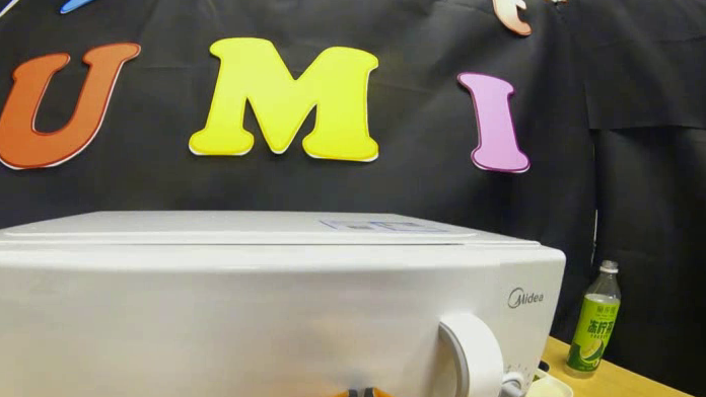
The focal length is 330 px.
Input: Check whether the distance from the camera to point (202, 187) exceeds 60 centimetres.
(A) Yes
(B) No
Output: (B) No
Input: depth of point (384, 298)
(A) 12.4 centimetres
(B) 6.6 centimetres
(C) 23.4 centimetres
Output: (A) 12.4 centimetres
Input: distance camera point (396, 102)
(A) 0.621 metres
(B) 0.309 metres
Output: (A) 0.621 metres
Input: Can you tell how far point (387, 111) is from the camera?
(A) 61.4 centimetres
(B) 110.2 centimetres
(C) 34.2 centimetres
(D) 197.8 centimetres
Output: (A) 61.4 centimetres
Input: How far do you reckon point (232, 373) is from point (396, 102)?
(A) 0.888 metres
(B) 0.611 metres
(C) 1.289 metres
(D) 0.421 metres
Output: (B) 0.611 metres
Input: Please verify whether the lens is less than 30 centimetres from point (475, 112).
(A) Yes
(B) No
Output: (B) No
